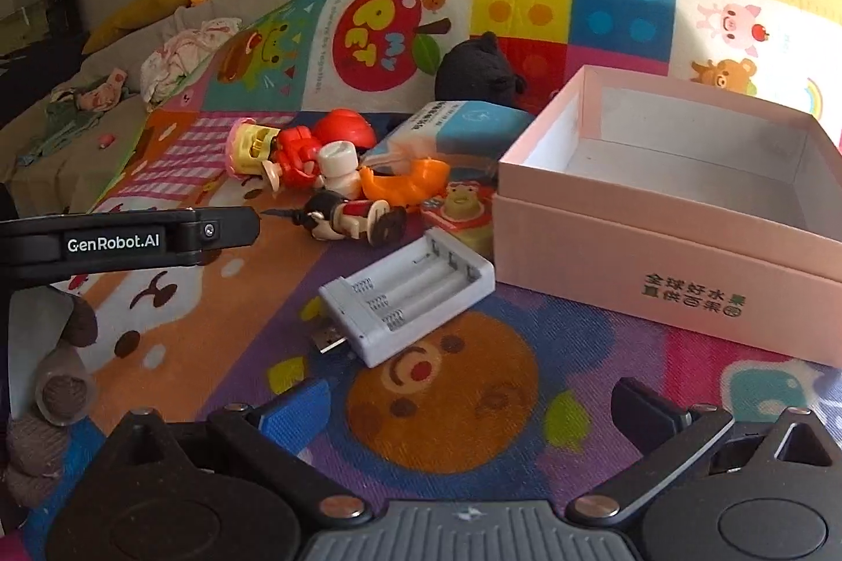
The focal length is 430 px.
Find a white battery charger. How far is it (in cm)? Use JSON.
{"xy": [405, 301], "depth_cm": 20.7}
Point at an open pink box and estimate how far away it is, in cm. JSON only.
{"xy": [695, 233], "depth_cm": 16.2}
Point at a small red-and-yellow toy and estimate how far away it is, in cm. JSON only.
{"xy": [460, 207], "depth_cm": 24.3}
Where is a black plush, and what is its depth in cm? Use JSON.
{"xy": [481, 71], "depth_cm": 33.1}
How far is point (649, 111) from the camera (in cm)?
30.8
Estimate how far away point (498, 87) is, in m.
0.330
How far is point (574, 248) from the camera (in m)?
0.194
